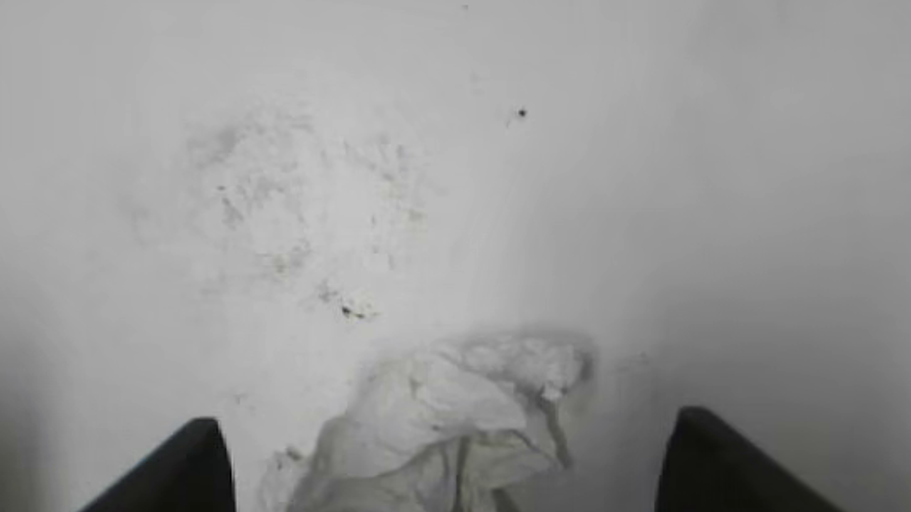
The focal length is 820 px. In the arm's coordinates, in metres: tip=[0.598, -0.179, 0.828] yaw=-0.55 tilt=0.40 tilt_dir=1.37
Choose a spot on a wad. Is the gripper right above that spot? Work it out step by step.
Wad: pixel (413, 484)
Where the gripper would land: (479, 425)
Offset right in the picture: about -0.013 m
Offset up in the picture: about -0.011 m
Picture right, in the arm's axes = (cos(yaw), sin(yaw)) = (cos(-0.55), sin(-0.55)) = (0.853, -0.523)
Picture up, in the arm's axes = (-sin(yaw), cos(yaw)) = (0.523, 0.853)
Move = offset right * picture right + offset up * picture up = -0.013 * (0.853, -0.523) + (-0.011) * (0.523, 0.853) = (-0.017, -0.003) m
Goal = tip + move = (0.598, -0.179) + (-0.017, -0.003) = (0.581, -0.182) m
Distance to move = sqrt((-0.017)^2 + (-0.003)^2) = 0.017 m
Lined up (within 0.02 m)? 0.017 < 0.02, so yes
